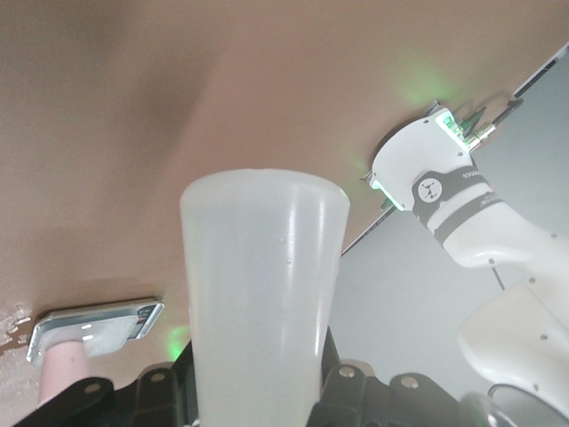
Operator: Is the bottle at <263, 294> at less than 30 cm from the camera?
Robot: Yes
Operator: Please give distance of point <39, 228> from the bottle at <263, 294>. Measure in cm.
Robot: I get 40.8 cm.
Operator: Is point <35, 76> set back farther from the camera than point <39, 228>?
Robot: No
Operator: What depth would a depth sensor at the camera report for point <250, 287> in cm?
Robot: It's roughly 11.6 cm from the lens.
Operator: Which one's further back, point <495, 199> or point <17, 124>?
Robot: Point <495, 199> is the more distant one.
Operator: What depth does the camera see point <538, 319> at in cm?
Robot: About 42.5 cm.
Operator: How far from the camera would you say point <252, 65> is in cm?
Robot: Somewhere near 36.0 cm.
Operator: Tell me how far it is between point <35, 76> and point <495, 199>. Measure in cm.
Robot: Best guess: 57.7 cm.
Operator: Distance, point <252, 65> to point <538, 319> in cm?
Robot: Straight line: 45.8 cm.
